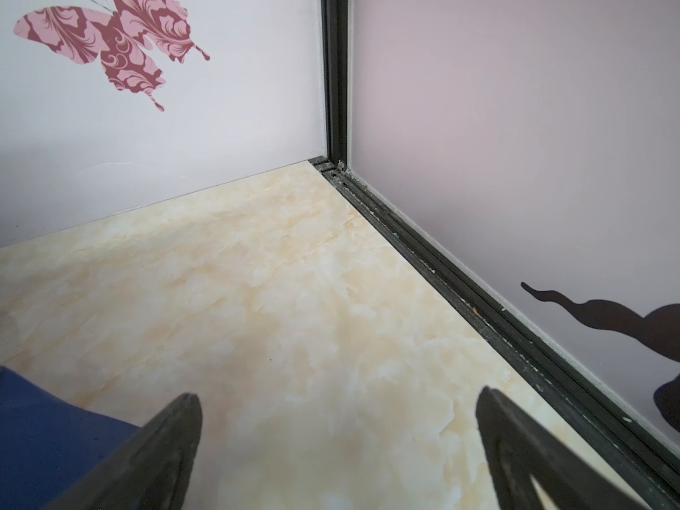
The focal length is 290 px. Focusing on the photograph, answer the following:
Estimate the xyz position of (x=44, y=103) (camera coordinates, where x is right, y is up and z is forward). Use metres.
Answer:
(-0.355, 0.170, 0.335)

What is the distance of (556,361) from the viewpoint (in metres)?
0.277

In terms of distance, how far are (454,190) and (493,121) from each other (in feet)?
0.284

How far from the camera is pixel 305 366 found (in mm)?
244

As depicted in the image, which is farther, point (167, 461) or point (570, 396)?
point (570, 396)

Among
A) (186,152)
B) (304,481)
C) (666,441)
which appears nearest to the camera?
(304,481)

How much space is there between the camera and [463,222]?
354 millimetres

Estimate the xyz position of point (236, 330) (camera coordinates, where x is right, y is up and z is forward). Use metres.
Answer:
(-0.097, -0.065, 0.269)

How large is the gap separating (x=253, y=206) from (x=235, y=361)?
229mm

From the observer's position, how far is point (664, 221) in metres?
0.196

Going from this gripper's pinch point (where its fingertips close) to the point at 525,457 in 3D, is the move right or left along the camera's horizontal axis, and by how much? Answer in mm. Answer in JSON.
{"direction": "right", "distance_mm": 49}

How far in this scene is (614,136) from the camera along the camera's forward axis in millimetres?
203

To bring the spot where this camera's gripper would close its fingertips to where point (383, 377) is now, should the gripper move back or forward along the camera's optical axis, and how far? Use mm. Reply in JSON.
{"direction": "forward", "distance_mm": 139}

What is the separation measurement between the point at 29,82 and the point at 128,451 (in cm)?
45.7

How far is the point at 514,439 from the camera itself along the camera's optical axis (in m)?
0.082

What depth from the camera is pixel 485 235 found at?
0.330 metres

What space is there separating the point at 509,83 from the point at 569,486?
28.6 centimetres

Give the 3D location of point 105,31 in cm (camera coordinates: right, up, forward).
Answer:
(-27.8, 24.6, 32.7)

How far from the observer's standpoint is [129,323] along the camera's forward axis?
0.915 ft

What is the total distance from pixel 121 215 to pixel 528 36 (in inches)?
20.38

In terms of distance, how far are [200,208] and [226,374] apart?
0.853ft

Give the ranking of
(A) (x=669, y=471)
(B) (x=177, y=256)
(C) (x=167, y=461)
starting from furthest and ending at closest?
1. (B) (x=177, y=256)
2. (A) (x=669, y=471)
3. (C) (x=167, y=461)

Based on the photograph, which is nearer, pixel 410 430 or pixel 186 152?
pixel 410 430

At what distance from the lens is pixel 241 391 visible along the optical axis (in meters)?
0.231

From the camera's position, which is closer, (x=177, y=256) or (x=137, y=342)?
(x=137, y=342)

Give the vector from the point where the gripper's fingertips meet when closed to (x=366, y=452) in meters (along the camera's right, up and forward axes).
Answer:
(0.018, -0.079, 0.104)

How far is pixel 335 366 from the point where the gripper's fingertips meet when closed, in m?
0.152
